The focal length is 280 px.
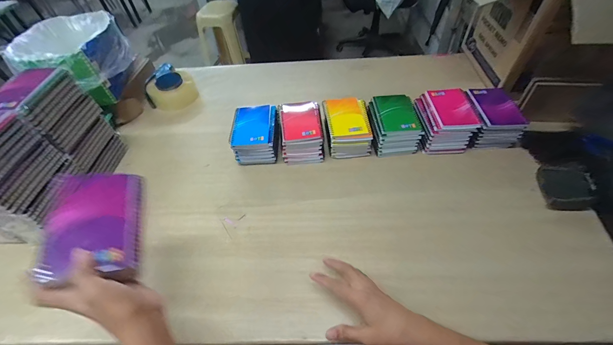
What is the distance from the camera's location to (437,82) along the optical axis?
98.1 centimetres

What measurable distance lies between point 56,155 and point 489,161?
925 millimetres

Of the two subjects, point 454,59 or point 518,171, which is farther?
point 454,59

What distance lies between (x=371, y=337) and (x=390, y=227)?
220 mm

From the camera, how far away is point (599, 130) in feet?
2.112

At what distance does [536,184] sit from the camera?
1.867 ft

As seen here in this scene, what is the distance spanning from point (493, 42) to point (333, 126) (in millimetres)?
586

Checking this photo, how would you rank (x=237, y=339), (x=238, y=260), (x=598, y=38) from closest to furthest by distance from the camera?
(x=237, y=339) < (x=238, y=260) < (x=598, y=38)

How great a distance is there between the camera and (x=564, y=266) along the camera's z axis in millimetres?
476

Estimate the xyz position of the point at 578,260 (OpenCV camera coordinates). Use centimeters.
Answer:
(47.6, 15.4, 48.4)

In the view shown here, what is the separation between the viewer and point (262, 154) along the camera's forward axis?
24.87 inches

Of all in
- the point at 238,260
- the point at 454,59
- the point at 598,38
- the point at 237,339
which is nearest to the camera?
the point at 237,339

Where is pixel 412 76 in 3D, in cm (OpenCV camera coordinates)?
(39.3, -35.4, 102.4)

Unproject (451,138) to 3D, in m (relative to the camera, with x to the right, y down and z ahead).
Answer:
(0.331, -0.077, 0.631)

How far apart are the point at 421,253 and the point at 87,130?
0.742 m

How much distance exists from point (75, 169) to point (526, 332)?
2.821 ft

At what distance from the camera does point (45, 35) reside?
0.737 metres

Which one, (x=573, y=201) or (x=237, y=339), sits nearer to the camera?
(x=237, y=339)

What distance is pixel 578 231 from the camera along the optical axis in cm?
51.9

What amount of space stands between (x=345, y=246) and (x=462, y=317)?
0.686ft

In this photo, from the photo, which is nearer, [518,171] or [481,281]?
[481,281]

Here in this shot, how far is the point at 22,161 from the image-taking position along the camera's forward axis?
474mm

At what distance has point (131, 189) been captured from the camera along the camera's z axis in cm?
36.2
